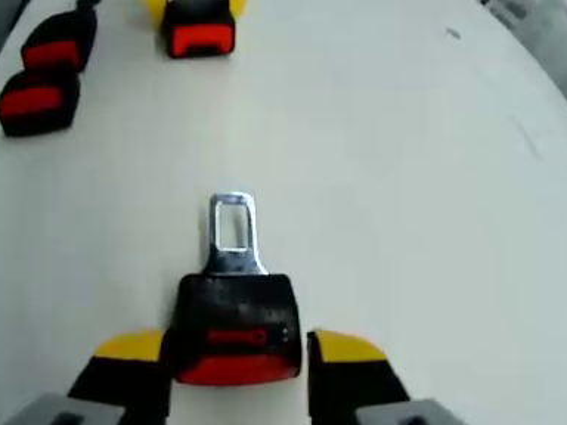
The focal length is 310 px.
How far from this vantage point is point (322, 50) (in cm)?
25.1

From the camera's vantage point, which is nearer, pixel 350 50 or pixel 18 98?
pixel 18 98

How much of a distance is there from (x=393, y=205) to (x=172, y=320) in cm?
14.3

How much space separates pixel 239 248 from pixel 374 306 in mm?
77

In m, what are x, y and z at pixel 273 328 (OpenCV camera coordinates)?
(-0.003, 0.045, 0.117)

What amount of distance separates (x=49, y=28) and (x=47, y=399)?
0.778ft

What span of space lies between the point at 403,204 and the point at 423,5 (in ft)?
1.554

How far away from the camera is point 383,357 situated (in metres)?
0.089

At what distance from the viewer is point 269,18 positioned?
0.260 m

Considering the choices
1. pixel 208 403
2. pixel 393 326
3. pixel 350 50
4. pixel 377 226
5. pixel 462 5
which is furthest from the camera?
pixel 462 5

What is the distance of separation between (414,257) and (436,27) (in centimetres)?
41.2

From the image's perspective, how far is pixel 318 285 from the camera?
154 mm

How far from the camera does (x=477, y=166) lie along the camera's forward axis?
0.240 meters

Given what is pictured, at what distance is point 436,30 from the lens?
0.380 meters

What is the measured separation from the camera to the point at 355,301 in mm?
155

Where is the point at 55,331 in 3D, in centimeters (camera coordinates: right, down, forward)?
(-10.0, 5.7, 10.7)

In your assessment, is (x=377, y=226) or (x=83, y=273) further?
(x=377, y=226)

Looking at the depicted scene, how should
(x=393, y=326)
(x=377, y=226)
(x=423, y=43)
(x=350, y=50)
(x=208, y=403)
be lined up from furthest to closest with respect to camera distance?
1. (x=423, y=43)
2. (x=350, y=50)
3. (x=377, y=226)
4. (x=393, y=326)
5. (x=208, y=403)

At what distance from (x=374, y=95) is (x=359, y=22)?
13.7 cm

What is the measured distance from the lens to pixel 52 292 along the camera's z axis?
0.373 feet

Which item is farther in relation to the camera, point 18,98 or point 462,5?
point 462,5

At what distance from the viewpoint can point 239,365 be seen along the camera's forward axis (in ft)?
0.355

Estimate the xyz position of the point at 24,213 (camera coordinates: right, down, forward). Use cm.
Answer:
(-13.5, 0.2, 12.4)
